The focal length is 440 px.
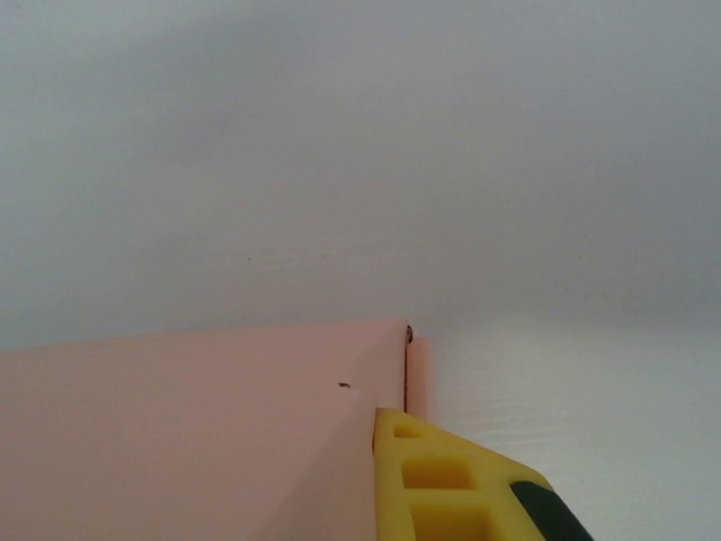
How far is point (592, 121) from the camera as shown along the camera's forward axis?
19.1cm

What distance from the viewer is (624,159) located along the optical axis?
18.5 cm

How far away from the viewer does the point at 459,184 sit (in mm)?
197

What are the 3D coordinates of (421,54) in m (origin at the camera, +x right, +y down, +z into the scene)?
(0.029, -0.105, 0.214)

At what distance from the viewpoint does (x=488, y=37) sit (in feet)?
0.69

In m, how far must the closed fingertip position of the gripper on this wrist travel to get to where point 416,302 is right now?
0.10

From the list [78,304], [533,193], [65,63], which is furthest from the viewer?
[65,63]

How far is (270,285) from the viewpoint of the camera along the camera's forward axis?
0.669ft

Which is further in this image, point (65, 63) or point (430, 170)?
point (65, 63)

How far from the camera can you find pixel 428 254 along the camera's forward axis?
19.3cm

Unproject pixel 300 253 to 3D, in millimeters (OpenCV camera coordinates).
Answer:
(-29, -7, 205)

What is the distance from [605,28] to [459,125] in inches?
3.13

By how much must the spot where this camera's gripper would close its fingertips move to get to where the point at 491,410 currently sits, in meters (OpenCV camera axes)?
(0.050, 0.021, 0.081)

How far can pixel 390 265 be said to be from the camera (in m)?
0.20

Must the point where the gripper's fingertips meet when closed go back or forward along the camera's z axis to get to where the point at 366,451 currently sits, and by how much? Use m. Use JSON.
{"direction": "back", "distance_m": 0.019}

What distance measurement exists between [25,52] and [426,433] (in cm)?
33.1

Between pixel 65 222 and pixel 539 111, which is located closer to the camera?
pixel 539 111

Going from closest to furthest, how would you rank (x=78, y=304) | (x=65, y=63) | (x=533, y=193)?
(x=533, y=193), (x=78, y=304), (x=65, y=63)

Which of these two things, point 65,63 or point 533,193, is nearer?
point 533,193

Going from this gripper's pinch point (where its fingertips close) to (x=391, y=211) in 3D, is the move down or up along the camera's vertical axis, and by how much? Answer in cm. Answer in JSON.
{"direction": "up", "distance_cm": 6.2}

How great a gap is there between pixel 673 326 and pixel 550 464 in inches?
2.81

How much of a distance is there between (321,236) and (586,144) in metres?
0.12

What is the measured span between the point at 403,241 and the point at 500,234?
42mm

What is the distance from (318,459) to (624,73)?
209mm

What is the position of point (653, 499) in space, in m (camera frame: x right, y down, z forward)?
(0.105, 0.083, 0.157)

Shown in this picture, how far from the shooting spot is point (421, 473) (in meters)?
0.07

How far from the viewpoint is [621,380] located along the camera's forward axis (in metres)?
0.17
